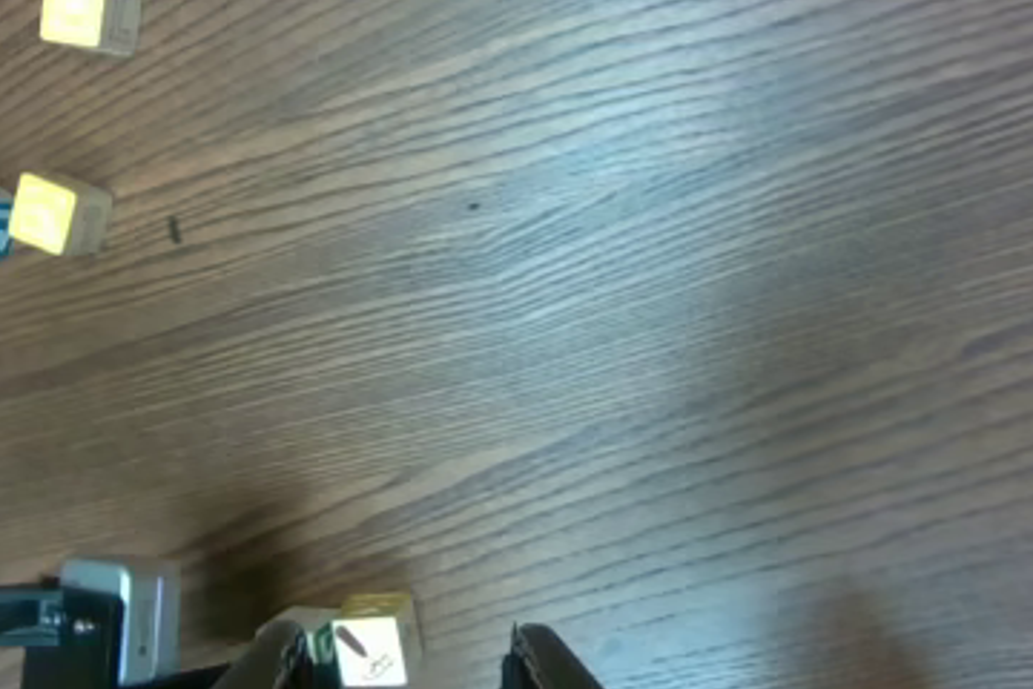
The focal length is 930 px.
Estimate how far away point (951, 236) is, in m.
0.344
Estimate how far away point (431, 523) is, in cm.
41.6
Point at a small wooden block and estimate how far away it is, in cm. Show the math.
Location: (87, 4)
Edges: (44, 3), (139, 22)
Size in pixels = √((139 - 44)² + (22 - 3)²) = 97 px
True size ≈ 4.0 cm
Distance = focal length · true size / size in pixels = 930 · 4.0 / 97 = 38.4 cm
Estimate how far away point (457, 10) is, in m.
0.385
